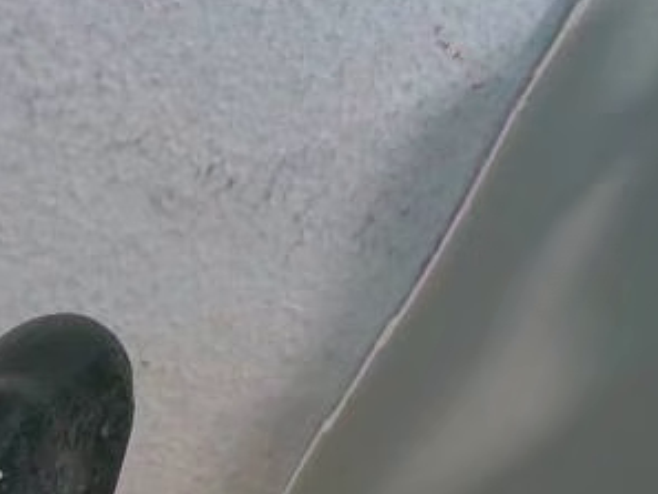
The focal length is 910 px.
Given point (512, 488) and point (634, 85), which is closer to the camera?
point (634, 85)

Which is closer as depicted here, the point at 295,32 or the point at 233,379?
the point at 295,32

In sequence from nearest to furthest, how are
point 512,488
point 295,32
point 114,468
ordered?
point 114,468
point 295,32
point 512,488

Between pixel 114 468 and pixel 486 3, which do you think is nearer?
pixel 114 468

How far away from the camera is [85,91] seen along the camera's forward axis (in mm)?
166

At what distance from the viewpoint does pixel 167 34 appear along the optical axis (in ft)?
0.544

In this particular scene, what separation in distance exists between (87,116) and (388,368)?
0.285ft

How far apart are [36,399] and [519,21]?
0.447 ft

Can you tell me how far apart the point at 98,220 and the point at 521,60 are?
0.300 ft

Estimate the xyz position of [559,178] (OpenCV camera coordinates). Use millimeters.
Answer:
(50, -15, 195)

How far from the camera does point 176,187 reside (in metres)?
0.178

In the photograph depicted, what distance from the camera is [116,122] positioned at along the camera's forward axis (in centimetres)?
17.0

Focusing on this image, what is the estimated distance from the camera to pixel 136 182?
0.576ft

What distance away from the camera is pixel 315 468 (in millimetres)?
212

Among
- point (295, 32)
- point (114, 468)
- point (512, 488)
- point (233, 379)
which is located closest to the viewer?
point (114, 468)

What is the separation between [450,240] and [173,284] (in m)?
0.060

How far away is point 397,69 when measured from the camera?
7.08 inches

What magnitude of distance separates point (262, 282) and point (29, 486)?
120 millimetres

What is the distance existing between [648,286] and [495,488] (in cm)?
6.5

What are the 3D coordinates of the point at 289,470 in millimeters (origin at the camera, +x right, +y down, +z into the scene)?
(-9, 53, 212)

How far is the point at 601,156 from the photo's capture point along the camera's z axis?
19.5 cm

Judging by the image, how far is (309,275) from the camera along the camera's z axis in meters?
0.193

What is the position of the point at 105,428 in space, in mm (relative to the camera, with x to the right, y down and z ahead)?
(-23, 19, 93)
